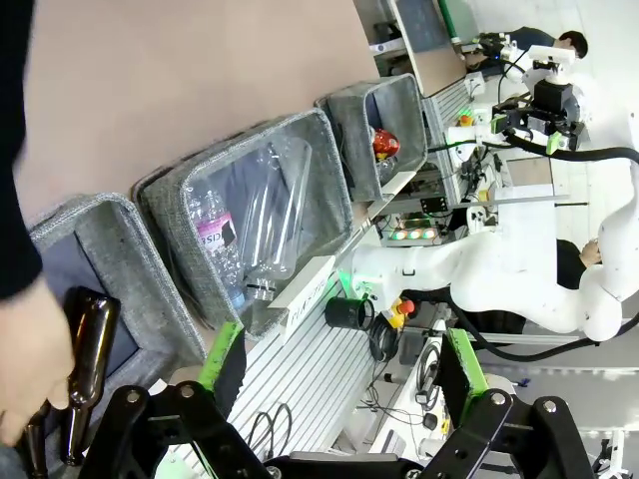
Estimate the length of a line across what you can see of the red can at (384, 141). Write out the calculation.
True span ~ 6.7 cm
Edges: (381, 129), (389, 157)
Apparent span = sqrt((389 - 381)**2 + (157 - 129)**2) = 29 px
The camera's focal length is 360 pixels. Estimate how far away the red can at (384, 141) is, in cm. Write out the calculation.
Distance = focal length * true span / apparent span = 360 * 6.7 / 29 = 83.2 cm
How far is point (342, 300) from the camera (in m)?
0.92
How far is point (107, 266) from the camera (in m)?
0.35
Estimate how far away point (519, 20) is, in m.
2.06
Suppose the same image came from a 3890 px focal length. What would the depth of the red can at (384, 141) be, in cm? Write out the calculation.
Distance = focal length * true span / apparent span = 3890 * 6.7 / 29 = 898.7 cm
